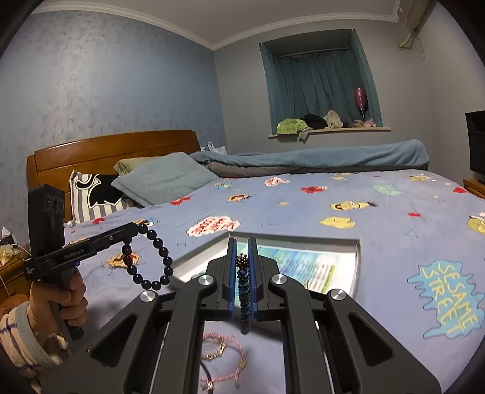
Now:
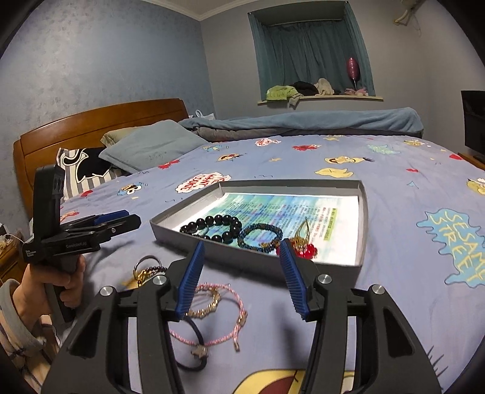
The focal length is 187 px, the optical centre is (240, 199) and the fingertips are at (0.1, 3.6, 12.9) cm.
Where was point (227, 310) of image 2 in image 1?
[230, 356]
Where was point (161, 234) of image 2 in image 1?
[173, 281]
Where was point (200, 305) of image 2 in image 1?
[209, 350]
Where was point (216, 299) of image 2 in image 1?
[222, 347]
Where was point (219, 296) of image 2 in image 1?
[225, 344]
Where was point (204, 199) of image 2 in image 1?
[213, 248]
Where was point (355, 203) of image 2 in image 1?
[352, 260]
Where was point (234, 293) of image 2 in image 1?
[237, 343]
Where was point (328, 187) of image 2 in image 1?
[329, 245]
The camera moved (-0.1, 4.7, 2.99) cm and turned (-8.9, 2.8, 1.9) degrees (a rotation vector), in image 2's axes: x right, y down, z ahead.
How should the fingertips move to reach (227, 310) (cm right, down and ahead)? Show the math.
In image 1: (230, 356)
Lens distortion: too large to triangulate
Depth ≈ 14.2 cm
Right of the camera ≈ -1.1 cm
Down from the camera ≈ 9.7 cm
Offset = (right, down, depth) - fingertips = (-1.1, 9.7, 14.2) - (0.1, 3.6, 12.9) = (-1.2, 6.1, 1.3) cm
Is that point where the fingertips would close? no
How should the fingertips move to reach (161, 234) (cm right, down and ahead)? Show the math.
In image 1: (173, 281)
Lens distortion: too large to triangulate
Depth ≈ 25.8 cm
Right of the camera ≈ -11.7 cm
Down from the camera ≈ 5.3 cm
Offset = (right, down, depth) - fingertips = (-11.7, 5.3, 25.8) - (0.1, 3.6, 12.9) = (-11.8, 1.7, 12.9) cm
Is that point where the fingertips would close? no
